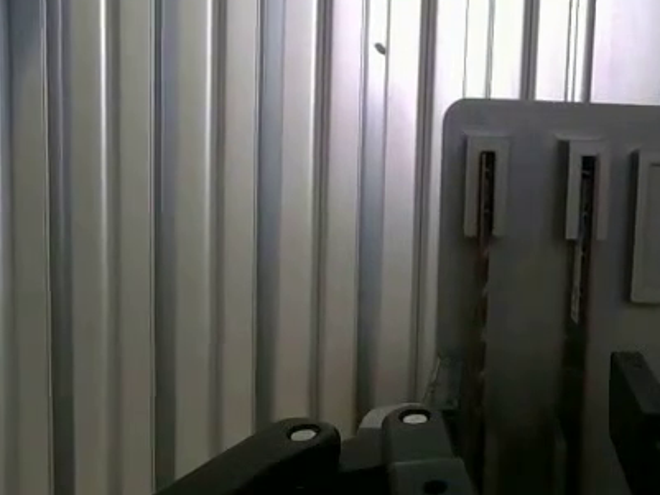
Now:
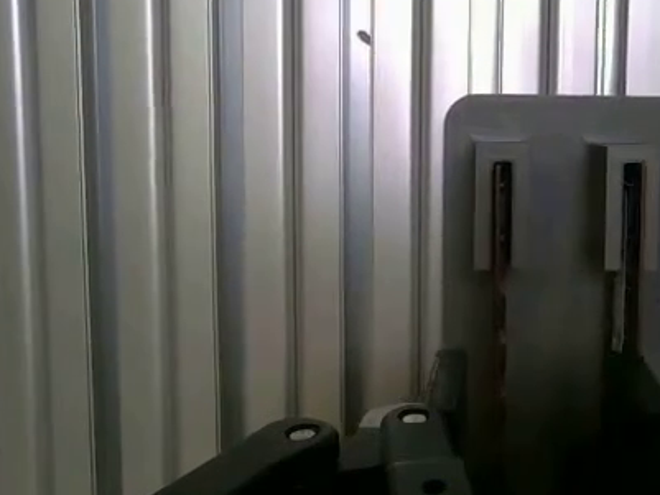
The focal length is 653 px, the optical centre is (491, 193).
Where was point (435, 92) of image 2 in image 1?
[436, 98]
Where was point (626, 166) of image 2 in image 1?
[584, 158]
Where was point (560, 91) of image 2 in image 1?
[538, 97]
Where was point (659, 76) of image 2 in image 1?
[618, 87]
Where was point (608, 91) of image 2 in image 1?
[577, 98]
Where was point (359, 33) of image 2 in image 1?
[376, 45]
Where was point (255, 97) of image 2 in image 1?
[292, 95]
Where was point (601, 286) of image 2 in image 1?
[564, 253]
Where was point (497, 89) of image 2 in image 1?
[487, 95]
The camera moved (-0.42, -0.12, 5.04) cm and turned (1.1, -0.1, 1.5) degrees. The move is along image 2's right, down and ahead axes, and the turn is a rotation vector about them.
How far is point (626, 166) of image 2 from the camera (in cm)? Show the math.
In image 1: (584, 158)
Lens distortion: small
With the camera's turn undone = (584, 158) rotated by (-1.1, 0.1, -1.5) degrees = (584, 168)
Disparity in x = 584 - 626 = -42 px
Pixels from centre = 584 - 491 = 93 px
Depth = (focal length · move right - pixels from centre · move ahead) / disparity = (653 · (-0.42) - 93 · 5.04) / (-42) = (-274.26 - 468.72) / (-42) = -742.98 / (-42) = 17.7 cm
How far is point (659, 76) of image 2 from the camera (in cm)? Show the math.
In image 1: (618, 87)
Lens distortion: small
With the camera's turn undone = (618, 87) rotated by (-1.1, 0.1, -1.5) degrees = (616, 97)
Disparity in x = 616 - 659 = -43 px
Pixels from centre = 616 - 491 = 125 px
Depth = (focal length · move right - pixels from centre · move ahead) / disparity = (653 · (-0.42) - 125 · 5.04) / (-43) = (-274.26 - 630) / (-43) = -904.26 / (-43) = 21.0 cm
